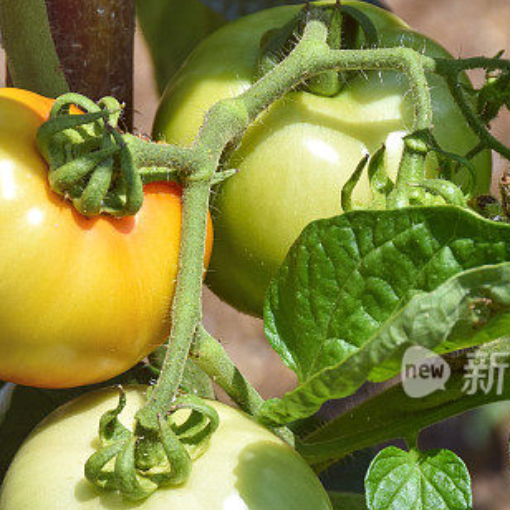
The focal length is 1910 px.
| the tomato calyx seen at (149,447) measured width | 3.0cm |
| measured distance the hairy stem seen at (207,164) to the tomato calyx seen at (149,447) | 6.5cm |
